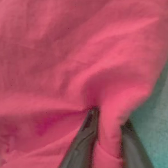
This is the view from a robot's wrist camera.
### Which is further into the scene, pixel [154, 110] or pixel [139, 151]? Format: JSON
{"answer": "pixel [154, 110]"}

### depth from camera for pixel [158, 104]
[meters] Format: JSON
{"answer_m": 0.079}

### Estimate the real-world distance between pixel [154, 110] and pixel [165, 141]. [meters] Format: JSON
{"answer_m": 0.019}

